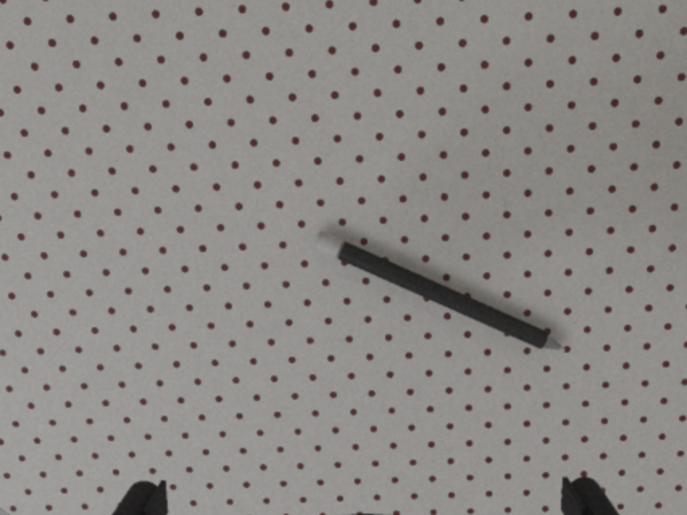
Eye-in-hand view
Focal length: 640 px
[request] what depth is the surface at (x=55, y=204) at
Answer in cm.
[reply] Roughly 27.1 cm.
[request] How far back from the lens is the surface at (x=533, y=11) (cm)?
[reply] I'd estimate 24.4 cm.
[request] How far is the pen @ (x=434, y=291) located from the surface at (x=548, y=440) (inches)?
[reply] roughly 3.4 in
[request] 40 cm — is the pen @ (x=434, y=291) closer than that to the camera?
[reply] Yes.
